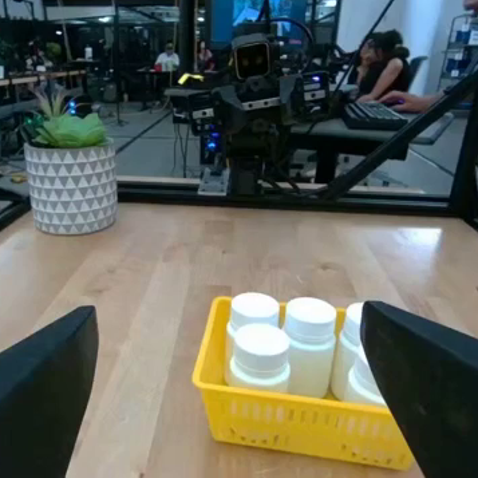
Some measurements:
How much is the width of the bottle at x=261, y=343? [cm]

3.4 centimetres.

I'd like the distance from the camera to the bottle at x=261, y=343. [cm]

28.2 centimetres.

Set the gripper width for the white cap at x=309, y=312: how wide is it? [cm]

3.5 centimetres.

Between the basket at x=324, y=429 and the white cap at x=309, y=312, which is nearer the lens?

The basket.

